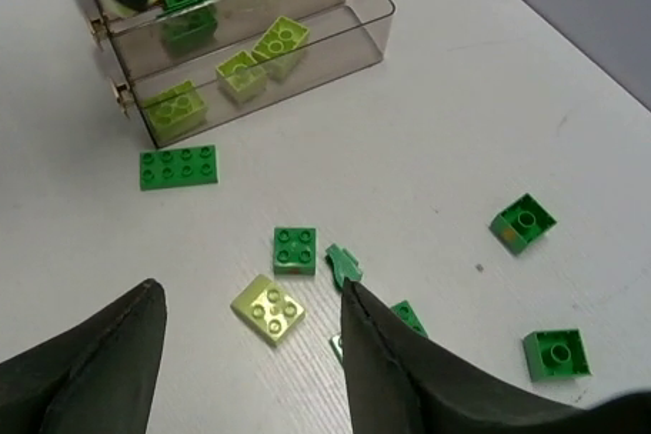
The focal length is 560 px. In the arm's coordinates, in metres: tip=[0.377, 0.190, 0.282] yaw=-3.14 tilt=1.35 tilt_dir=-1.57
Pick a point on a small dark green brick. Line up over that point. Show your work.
Small dark green brick: pixel (192, 166)
Spot straight below the gripper: (272, 424)
Gap right in the picture ≈ -0.068 m
Gap up in the picture ≈ 0.202 m
Picture right, in the arm's axes = (cos(yaw), sin(yaw)) = (cos(-3.14), sin(-3.14)) = (-1.000, -0.002)
Picture up, in the arm's axes = (-sin(yaw), cos(yaw)) = (0.002, -1.000)
Move = gap right * picture right + gap up * picture up = -0.068 * (-1.000, -0.002) + 0.202 * (0.002, -1.000) = (0.068, -0.202) m
Target = tip + move = (0.377, 0.190) + (0.068, -0.202) = (0.445, -0.012) m
Length of the move = sqrt(0.068^2 + (-0.202)^2) = 0.213 m
Lined up to begin with (within 0.02 m)? 0.213 >= 0.02, so no
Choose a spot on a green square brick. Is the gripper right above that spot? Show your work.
Green square brick: pixel (556, 357)
Spot straight below the gripper: (272, 424)
Gap right in the picture ≈ 0.193 m
Gap up in the picture ≈ 0.041 m
Picture right, in the arm's axes = (cos(yaw), sin(yaw)) = (cos(-3.14), sin(-3.14)) = (-1.000, -0.002)
Picture up, in the arm's axes = (-sin(yaw), cos(yaw)) = (0.002, -1.000)
Move = gap right * picture right + gap up * picture up = 0.193 * (-1.000, -0.002) + 0.041 * (0.002, -1.000) = (-0.193, -0.041) m
Target = tip + move = (0.377, 0.190) + (-0.193, -0.041) = (0.184, 0.149) m
Length of the move = sqrt((-0.193)^2 + (-0.041)^2) = 0.197 m
Lined up (within 0.02 m)? 0.197 >= 0.02, so no
